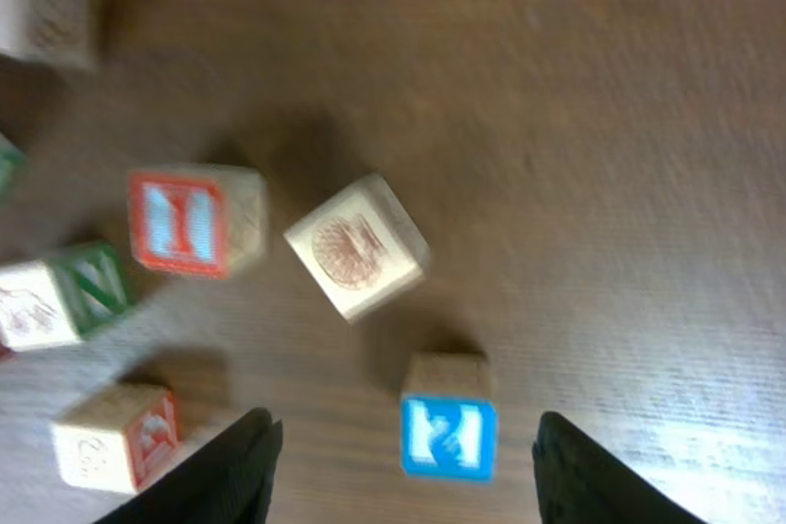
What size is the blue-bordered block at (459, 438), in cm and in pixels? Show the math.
Real span ~ 3.0 cm
Endpoints: (401, 438), (496, 438)
Apparent span = 496 - 401 = 95 px
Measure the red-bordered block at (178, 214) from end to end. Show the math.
Real span ~ 3.0 cm
Endpoints: (178, 177), (178, 272)
Apparent span = 272 - 177 = 95 px
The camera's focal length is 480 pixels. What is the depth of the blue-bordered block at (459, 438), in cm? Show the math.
Depth = focal length * real span / apparent span = 480 * 3.0 / 95 = 15.2 cm
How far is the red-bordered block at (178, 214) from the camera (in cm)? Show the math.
Depth = focal length * real span / apparent span = 480 * 3.0 / 95 = 15.2 cm
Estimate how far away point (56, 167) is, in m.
0.181
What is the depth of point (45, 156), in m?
0.180
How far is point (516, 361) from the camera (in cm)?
17.3
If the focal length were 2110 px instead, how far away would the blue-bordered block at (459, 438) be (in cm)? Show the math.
Depth = focal length * real span / apparent span = 2110 * 3.0 / 95 = 66.6 cm
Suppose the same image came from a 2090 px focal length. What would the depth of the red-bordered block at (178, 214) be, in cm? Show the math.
Depth = focal length * real span / apparent span = 2090 * 3.0 / 95 = 66.0 cm
